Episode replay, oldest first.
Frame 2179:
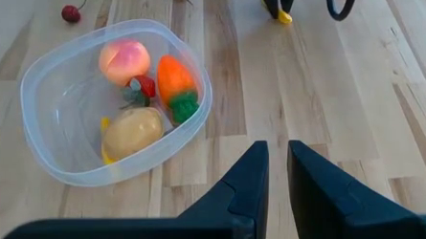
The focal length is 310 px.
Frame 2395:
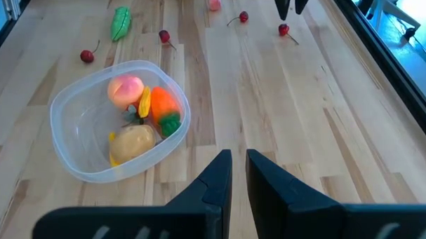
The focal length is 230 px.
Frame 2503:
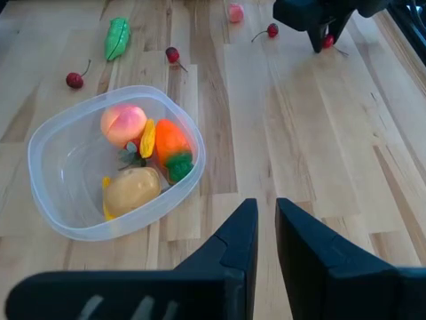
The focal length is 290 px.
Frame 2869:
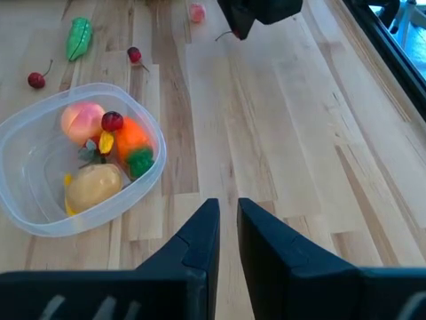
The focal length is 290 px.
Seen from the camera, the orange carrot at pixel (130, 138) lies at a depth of 323 millimeters.
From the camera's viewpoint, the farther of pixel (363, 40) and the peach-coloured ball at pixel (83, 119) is pixel (363, 40).
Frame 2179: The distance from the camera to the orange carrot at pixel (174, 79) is 327 millimeters.
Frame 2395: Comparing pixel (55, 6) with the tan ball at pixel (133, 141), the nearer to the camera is the tan ball at pixel (133, 141).
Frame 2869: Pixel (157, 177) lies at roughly 318 millimeters from the camera.
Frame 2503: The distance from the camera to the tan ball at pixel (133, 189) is 293 millimeters.
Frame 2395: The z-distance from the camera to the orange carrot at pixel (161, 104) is 326 millimeters.
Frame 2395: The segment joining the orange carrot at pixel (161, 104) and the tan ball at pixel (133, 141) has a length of 69 millimeters.
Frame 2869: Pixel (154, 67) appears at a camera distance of 452 millimeters.
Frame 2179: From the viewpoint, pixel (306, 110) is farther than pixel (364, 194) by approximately 275 millimeters.
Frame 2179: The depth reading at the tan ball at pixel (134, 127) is 301 millimeters.
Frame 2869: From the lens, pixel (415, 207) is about 332 millimeters away.
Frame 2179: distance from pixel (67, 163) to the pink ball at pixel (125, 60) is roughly 119 millimeters
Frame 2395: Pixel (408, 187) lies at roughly 293 millimeters from the camera.
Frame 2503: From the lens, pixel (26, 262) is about 304 millimeters away.
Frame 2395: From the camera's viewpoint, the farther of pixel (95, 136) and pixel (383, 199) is pixel (95, 136).
